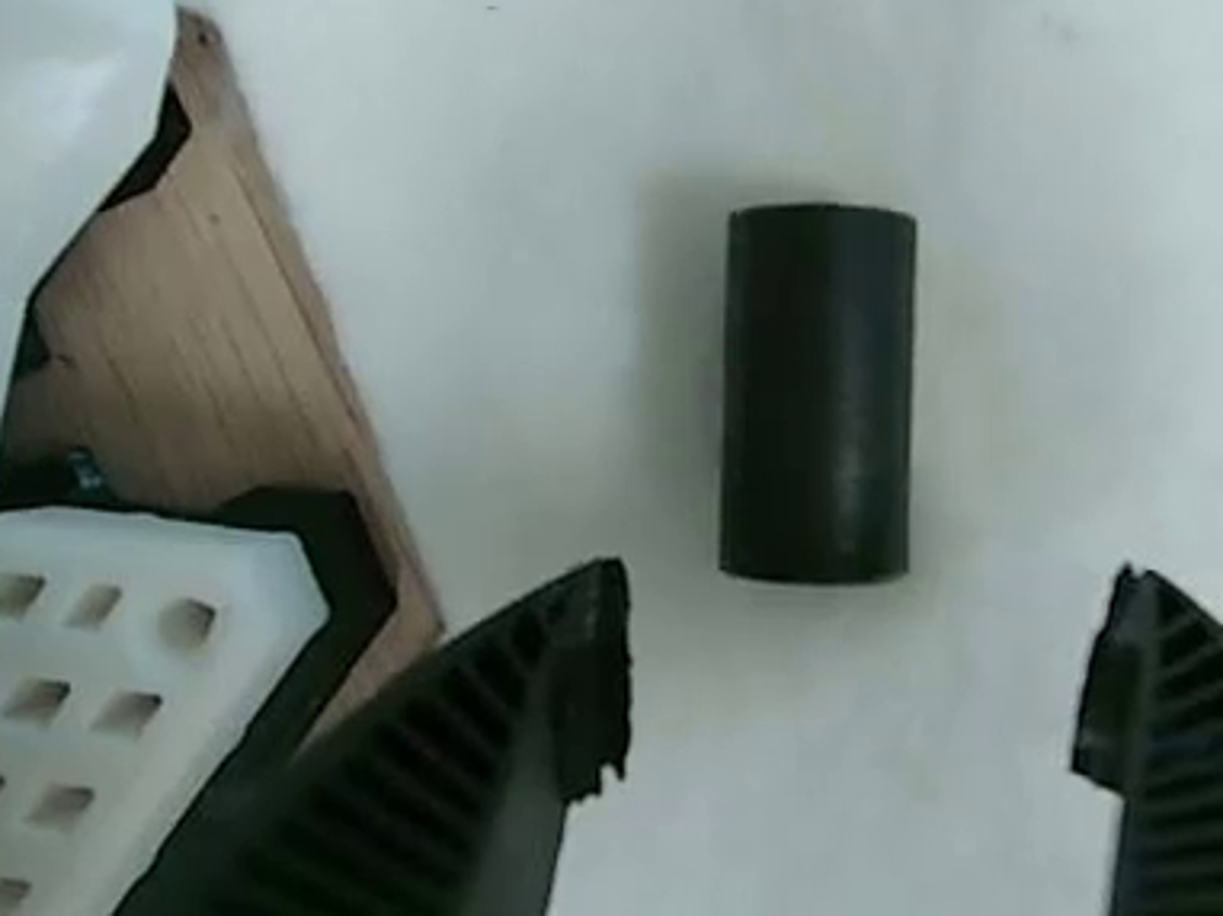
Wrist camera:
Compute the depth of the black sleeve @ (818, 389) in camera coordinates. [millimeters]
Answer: 135
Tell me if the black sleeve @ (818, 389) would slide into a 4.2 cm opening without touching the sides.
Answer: yes
